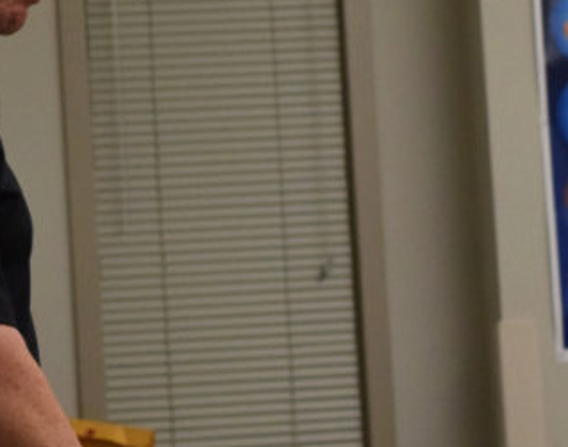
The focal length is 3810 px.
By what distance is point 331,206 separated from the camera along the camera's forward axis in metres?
9.50

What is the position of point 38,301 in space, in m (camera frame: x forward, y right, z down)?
(9.27, -0.60, 0.19)

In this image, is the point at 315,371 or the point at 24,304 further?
the point at 315,371

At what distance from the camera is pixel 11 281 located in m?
3.31

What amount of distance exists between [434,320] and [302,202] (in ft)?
1.45

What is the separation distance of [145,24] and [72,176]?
429mm

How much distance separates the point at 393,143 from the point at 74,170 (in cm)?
84

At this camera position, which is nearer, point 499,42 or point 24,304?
point 24,304

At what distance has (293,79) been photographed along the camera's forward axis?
9494 millimetres

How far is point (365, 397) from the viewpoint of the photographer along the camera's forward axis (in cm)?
944

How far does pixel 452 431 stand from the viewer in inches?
374

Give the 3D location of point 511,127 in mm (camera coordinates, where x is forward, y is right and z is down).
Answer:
(9227, 550, -231)

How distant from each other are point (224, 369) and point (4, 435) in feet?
21.2

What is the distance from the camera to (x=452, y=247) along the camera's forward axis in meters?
9.56

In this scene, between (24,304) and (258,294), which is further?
(258,294)

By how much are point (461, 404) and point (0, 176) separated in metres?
6.34

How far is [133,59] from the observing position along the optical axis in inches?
370

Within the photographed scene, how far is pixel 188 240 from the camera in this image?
9.37 m

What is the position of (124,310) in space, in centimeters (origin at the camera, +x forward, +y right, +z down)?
(932, -39, 21)

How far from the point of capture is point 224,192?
9397 mm

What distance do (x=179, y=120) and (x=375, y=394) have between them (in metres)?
0.83
